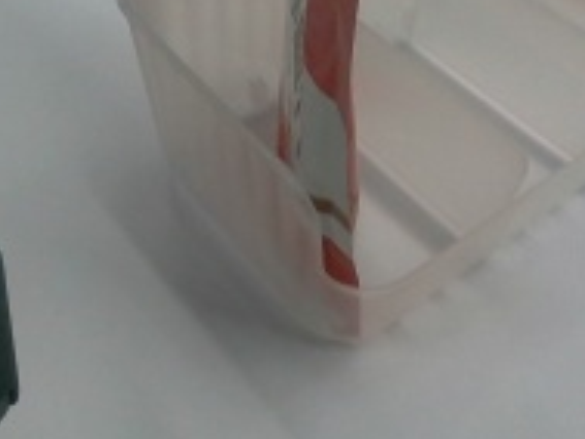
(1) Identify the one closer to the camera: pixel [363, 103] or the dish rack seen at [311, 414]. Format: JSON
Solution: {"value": null}
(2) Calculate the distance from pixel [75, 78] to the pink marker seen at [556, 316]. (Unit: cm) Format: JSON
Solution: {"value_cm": null}
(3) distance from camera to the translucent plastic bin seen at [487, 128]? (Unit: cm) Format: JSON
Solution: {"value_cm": 24.1}
